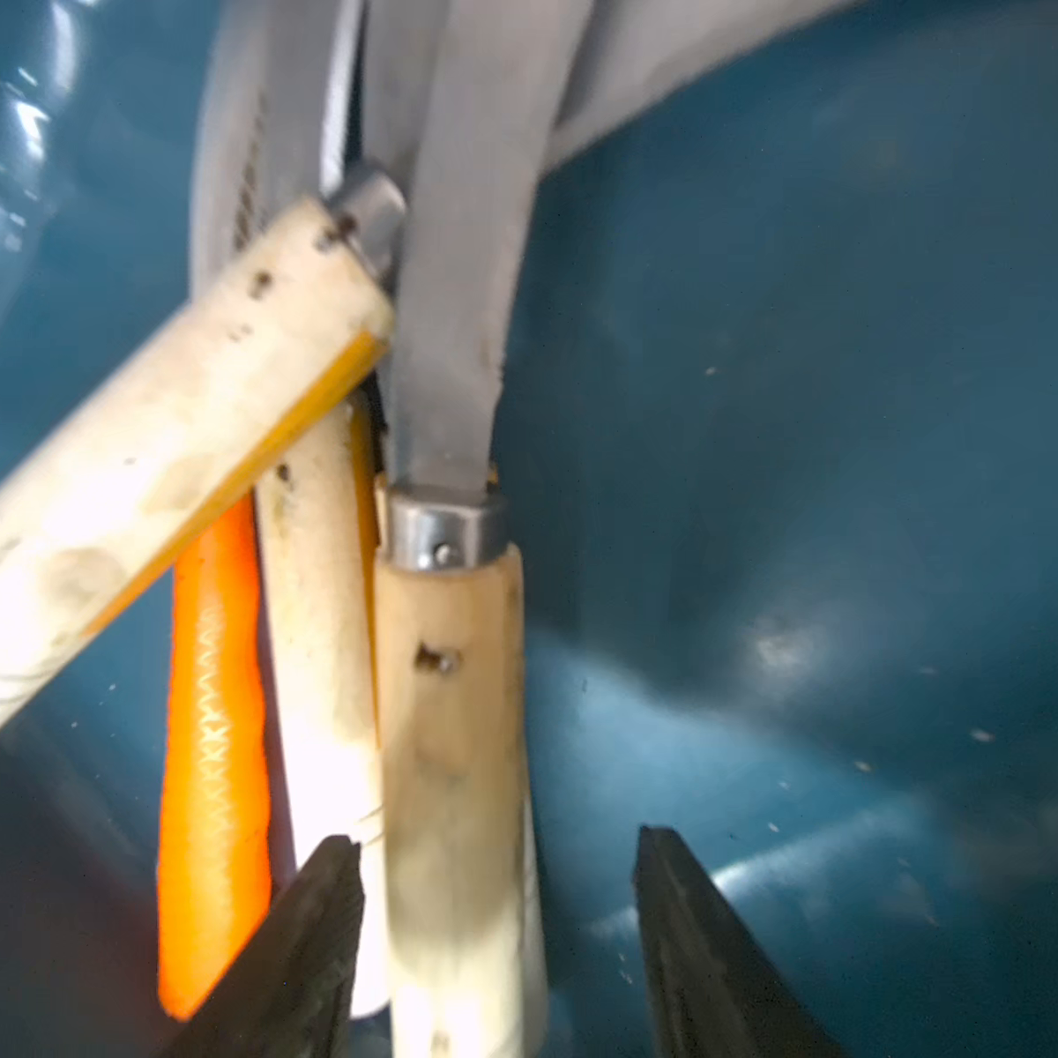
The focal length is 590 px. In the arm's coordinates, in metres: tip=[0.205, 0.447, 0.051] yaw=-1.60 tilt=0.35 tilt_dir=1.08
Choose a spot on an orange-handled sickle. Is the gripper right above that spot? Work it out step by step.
Orange-handled sickle: at (216, 806)
Spot straight below the gripper: (503, 862)
Offset right in the picture ≈ -0.076 m
Offset up in the picture ≈ -0.024 m (measured parallel to the ground, though from here the point appears above the landing spot)
Picture right, in the arm's axes = (cos(yaw), sin(yaw)) = (cos(-1.60), sin(-1.60)) = (-0.029, -1.000)
Picture up, in the arm's axes = (-sin(yaw), cos(yaw)) = (1.000, -0.029)
Move = offset right · picture right + offset up · picture up = -0.076 · (-0.029, -1.000) + (-0.024) · (1.000, -0.029) = (-0.022, 0.077) m
Target = tip + move = (0.205, 0.447) + (-0.022, 0.077) = (0.183, 0.524) m
Distance to move = √((-0.022)² + 0.077²) = 0.080 m
Lined up (within 0.02 m)? 0.080 ≥ 0.02, so no
